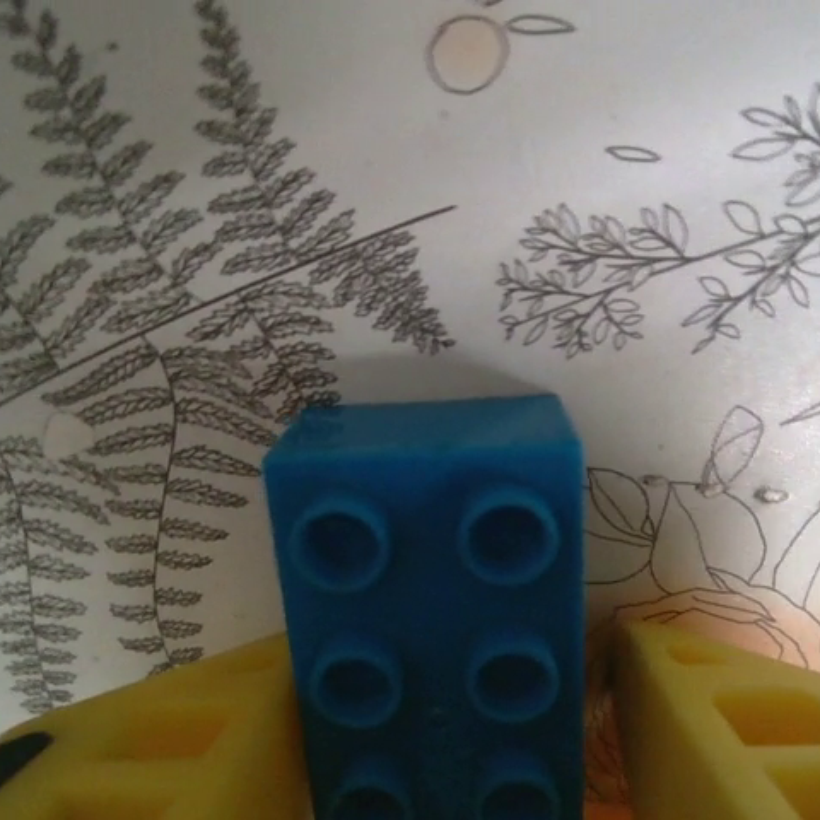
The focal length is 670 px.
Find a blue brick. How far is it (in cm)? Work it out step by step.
Location: (427, 516)
Endpoints: (286, 607), (581, 607)
Size in pixels = 581 - 286 = 295 px
Physical size ~ 3.2 cm
Distance from the camera = focal length * physical size / size in pixels = 670 * 3.2 / 295 = 7.3 cm
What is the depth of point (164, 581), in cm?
9.1
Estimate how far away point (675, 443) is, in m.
0.084
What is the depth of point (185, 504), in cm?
8.8
